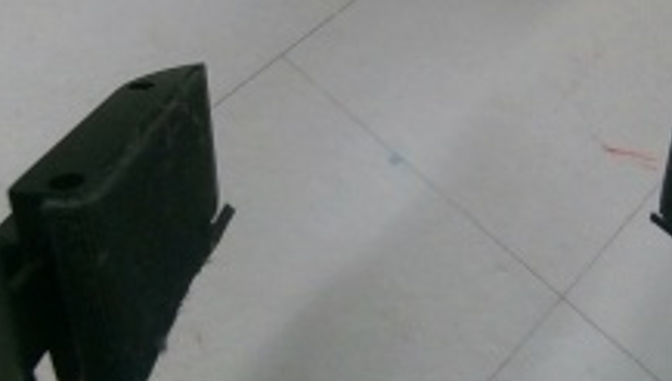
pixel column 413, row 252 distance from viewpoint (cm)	15.1
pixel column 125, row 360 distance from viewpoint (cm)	8.2
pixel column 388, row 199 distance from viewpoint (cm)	15.7
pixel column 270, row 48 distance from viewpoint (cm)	17.8
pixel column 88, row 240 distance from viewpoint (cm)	7.5
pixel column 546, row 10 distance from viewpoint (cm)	18.1
